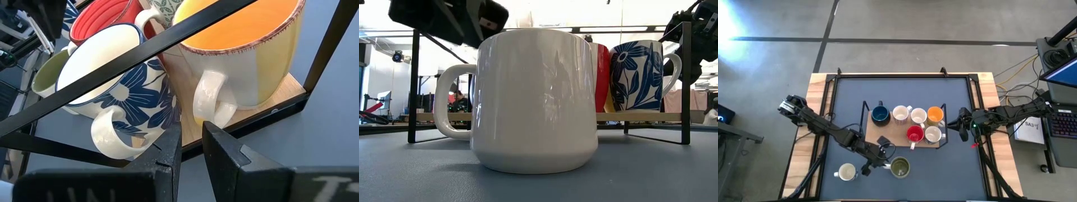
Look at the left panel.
Forward gap along the approach axis between gripper tips and the orange mug seen at x=247, y=51?

Around 3.6 centimeters.

Please give the three-axis offset from the jaws to the blue-flowered white mug seen at x=120, y=90.

5.4 centimeters left, 1.6 centimeters up, 3.3 centimeters forward.

From the wrist cam's point of view, where is the orange mug seen at x=247, y=51 relative to the gripper's aim, horizontally and vertically?

3.7 centimeters right, 4.4 centimeters up.

